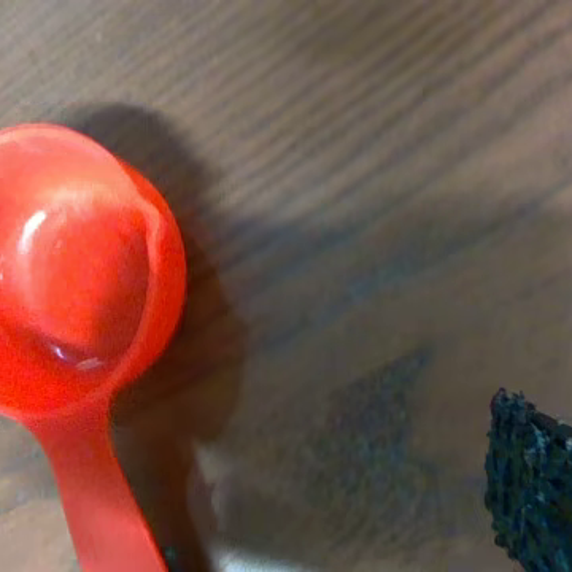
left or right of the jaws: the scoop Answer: Left
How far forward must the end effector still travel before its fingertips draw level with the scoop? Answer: 6 cm
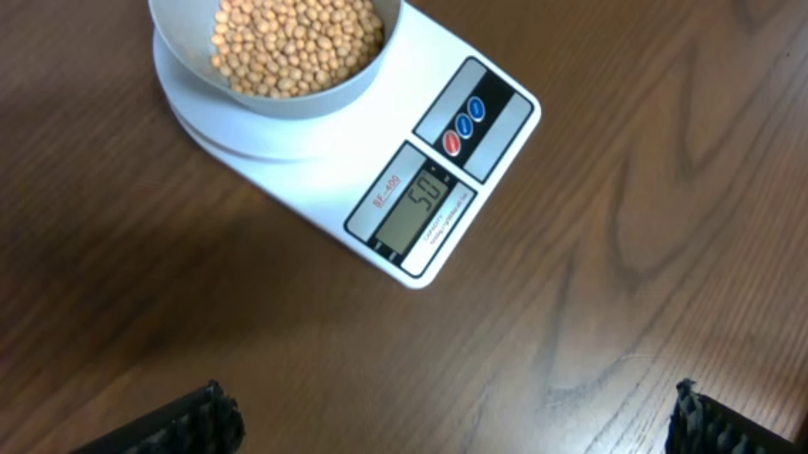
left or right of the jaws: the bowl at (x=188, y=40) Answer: Left
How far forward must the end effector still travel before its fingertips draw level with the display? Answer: 20 cm
